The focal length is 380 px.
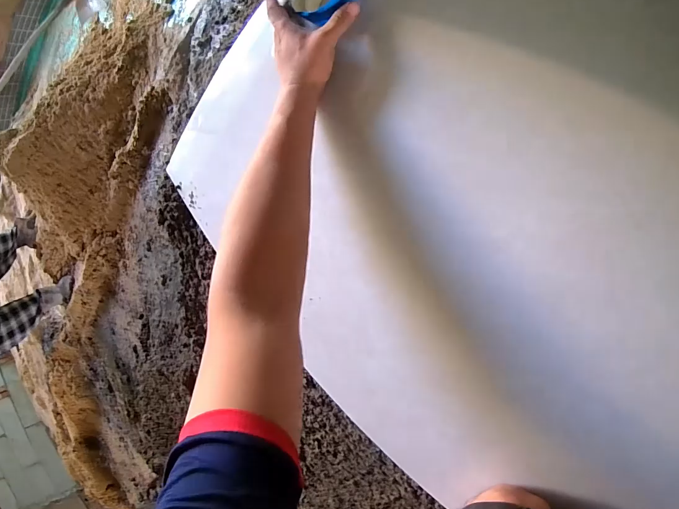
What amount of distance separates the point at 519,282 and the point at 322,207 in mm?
244

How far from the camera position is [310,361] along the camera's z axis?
52.2cm

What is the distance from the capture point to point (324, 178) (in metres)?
0.46

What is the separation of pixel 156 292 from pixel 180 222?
383 millimetres

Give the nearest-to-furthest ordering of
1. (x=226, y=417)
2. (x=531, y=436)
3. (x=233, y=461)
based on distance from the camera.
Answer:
1. (x=233, y=461)
2. (x=226, y=417)
3. (x=531, y=436)

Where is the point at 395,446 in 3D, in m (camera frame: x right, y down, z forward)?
(0.067, 0.262, 0.470)

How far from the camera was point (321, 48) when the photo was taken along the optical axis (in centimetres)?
38.0

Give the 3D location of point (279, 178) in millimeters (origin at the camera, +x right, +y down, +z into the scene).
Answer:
(-56, -69, 345)

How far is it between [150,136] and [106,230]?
0.34 m

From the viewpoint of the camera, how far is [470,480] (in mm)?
419

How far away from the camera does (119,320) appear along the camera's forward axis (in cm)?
107.1

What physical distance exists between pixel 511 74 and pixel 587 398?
348mm

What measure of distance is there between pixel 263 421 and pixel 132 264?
0.91 metres

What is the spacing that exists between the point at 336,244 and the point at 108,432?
1.71 m

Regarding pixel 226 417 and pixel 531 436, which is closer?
pixel 226 417

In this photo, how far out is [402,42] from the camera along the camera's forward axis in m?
0.37

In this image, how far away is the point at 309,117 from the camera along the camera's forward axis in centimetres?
39.3

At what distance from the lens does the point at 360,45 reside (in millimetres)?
402

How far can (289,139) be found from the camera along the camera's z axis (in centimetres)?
36.4

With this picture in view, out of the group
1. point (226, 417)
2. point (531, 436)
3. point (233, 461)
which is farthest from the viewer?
point (531, 436)

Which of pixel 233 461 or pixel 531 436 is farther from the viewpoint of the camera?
pixel 531 436

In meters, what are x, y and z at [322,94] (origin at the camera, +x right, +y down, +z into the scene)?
(-0.027, -0.195, 0.442)
